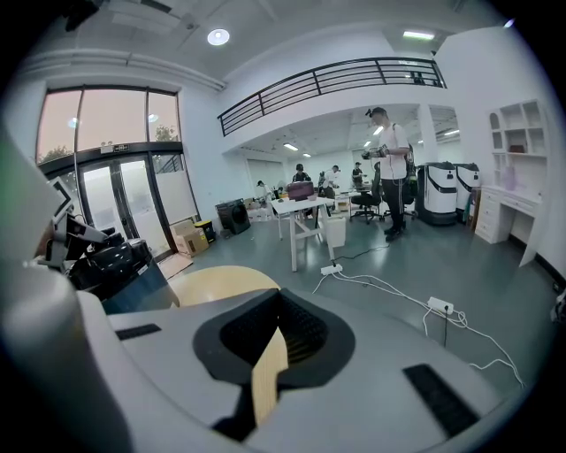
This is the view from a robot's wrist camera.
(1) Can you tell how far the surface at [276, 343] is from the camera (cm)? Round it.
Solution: 21 cm
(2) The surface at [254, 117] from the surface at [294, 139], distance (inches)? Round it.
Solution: 67 in
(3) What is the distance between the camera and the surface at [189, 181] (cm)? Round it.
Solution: 310 cm
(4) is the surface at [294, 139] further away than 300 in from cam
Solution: no
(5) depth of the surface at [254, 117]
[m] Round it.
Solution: 3.07 m
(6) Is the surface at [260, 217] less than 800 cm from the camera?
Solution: yes
